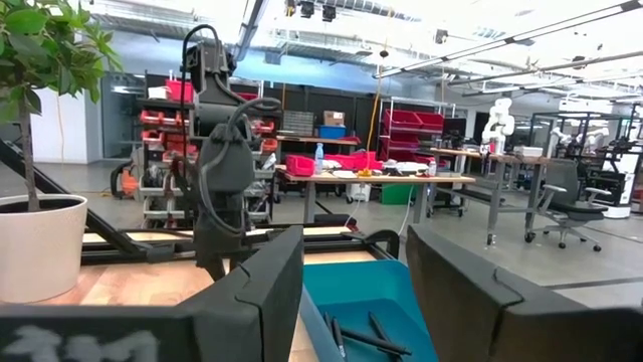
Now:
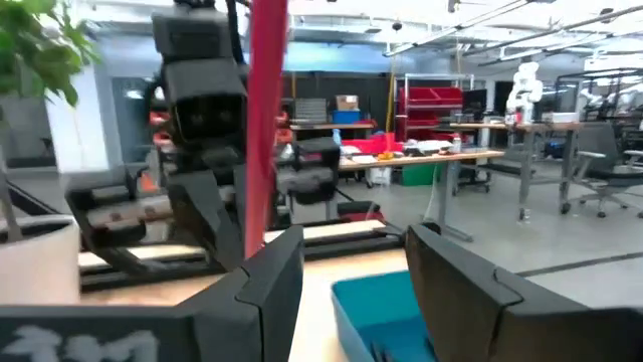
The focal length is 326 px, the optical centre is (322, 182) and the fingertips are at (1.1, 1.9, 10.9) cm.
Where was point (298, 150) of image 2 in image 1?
[282, 159]
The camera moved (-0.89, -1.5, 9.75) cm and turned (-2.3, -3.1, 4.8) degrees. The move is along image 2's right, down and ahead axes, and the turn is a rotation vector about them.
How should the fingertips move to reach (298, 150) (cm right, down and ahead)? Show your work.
Same point in image 1: (282, 159)
Lens distortion: small
Corrected for the turn = (282, 159) rotated by (2.3, 3.1, -4.8) degrees = (297, 149)
Shift in x = 297 − 298 = -1 px, too small to triangulate
Depth by eye ≈ 26.0 cm
Right of the camera = (x − centre x) × depth ÷ focal length = (298 − 322) × 26.0 ÷ 326 = -1.9 cm
Down from the camera = (y − centre y) × depth ÷ focal length = (150 − 182) × 26.0 ÷ 326 = -2.6 cm
From the fingertips = (right, down, depth) − fingertips = (-1.9, -2.6, 26.0) − (1.1, 1.9, 10.9) = (-3.0, -4.5, 15.1) cm
Between the fingers? no
